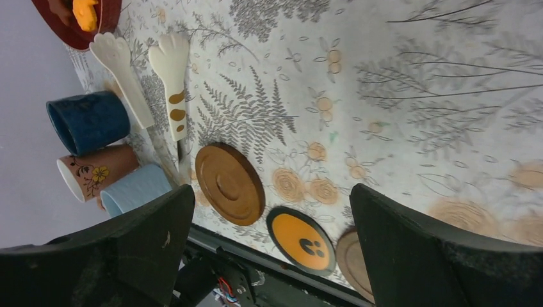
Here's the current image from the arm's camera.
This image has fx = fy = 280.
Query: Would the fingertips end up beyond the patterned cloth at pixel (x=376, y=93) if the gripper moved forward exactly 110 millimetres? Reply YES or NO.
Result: YES
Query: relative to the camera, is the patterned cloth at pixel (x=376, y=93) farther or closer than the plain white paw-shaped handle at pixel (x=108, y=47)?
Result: closer
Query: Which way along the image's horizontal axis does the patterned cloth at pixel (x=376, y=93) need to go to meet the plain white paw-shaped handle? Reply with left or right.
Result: left
